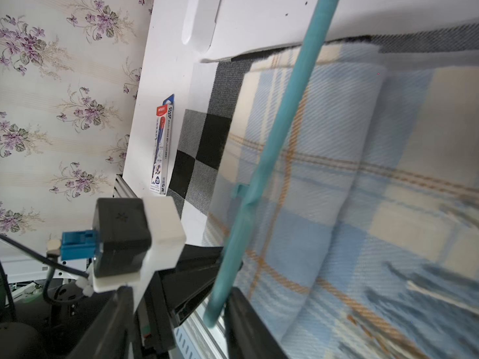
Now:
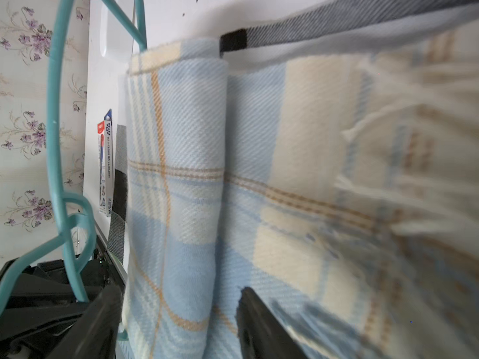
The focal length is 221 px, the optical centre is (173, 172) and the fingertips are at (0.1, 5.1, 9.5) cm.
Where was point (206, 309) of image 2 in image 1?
[314, 275]
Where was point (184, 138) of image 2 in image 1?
[330, 131]
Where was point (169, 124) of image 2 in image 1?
[312, 116]
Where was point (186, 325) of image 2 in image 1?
[294, 288]
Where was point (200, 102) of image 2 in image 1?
[357, 102]
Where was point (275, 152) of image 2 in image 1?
[408, 142]
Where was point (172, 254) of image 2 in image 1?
[289, 229]
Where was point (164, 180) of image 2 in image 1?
[288, 164]
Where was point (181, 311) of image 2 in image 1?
[292, 276]
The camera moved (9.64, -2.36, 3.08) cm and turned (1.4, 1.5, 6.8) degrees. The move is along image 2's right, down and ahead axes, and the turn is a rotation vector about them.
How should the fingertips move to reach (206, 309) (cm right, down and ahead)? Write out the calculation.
Match in image 1: (314, 275)
Lens distortion: small
With the camera's turn undone = (314, 275) rotated by (-1.4, -1.5, -6.8) degrees = (319, 263)
Parallax in x = 319 - 206 = 113 px
Pixels from centre = 319 - 173 = 146 px
Depth = (focal length · move right - pixels from centre · move ahead) / parallax = (221 · 9.64 - 146 · 3.08) / 113 = (2130.44 - 449.68) / 113 = 1680.76 / 113 = 14.9 cm
Right of the camera ≈ 2.2 cm
Down from the camera ≈ 8.6 cm
Offset = (right, down, depth) - fingertips = (2.2, 8.6, 14.9) - (0.1, 5.1, 9.5) = (2.1, 3.5, 5.4) cm
Would the fingertips close on that exact spot? no
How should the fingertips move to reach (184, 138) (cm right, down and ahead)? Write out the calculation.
Match in image 1: (330, 131)
Lens distortion: small
With the camera's turn undone = (330, 131) rotated by (-1.4, -1.5, -6.8) degrees = (315, 120)
Parallax in x = 315 - 184 = 131 px
Pixels from centre = 315 - 173 = 142 px
Depth = (focal length · move right - pixels from centre · move ahead) / parallax = (221 · 9.64 - 142 · 3.08) / 131 = (2130.44 - 437.36) / 131 = 1693.08 / 131 = 12.9 cm
Right of the camera = (x - centre x) · depth / focal length = (184 - 173) · 12.9 / 221 = 0.6 cm
Down from the camera = (y - centre y) · depth / focal length = (138 - 172) · 12.9 / 221 = -2.0 cm
Offset = (right, down, depth) - fingertips = (0.6, -2.0, 12.9) - (0.1, 5.1, 9.5) = (0.5, -7.1, 3.4) cm
Would the fingertips close on that exact spot? no
